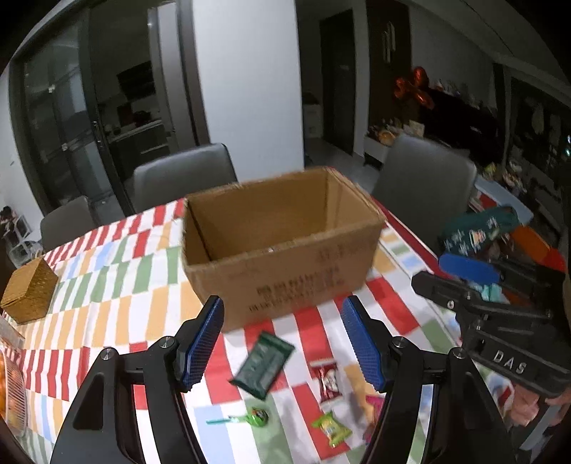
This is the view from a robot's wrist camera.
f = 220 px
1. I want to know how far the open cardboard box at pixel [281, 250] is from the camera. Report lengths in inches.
8.2 in
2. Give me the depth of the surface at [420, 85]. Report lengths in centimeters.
168.5 cm
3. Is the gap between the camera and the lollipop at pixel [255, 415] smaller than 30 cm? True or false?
true
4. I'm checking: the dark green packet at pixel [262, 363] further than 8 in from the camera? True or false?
true
